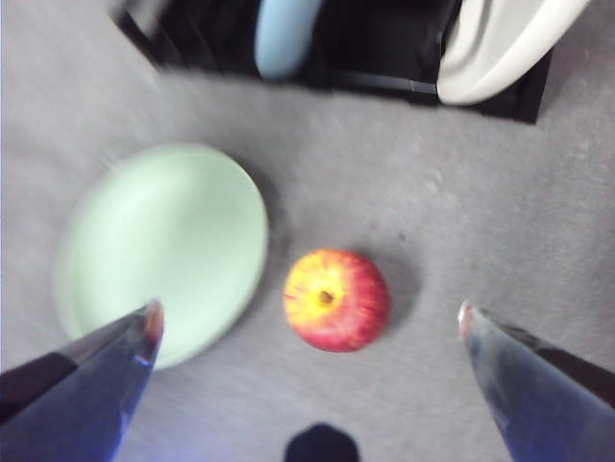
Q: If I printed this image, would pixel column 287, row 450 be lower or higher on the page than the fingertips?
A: In the image, pixel column 287, row 450 appears lower than the fingertips.
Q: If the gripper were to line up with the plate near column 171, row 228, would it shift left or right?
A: Left, judging by the image.
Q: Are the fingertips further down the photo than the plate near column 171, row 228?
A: Yes.
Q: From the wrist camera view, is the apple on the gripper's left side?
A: no
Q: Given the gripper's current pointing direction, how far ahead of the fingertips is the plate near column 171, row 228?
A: 10.2 inches forward.
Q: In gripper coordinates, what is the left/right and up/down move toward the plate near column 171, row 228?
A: Move the gripper 5.2 inches left and 2.8 inches down.
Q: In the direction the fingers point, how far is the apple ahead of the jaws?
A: 5.0 inches in the pointing direction.
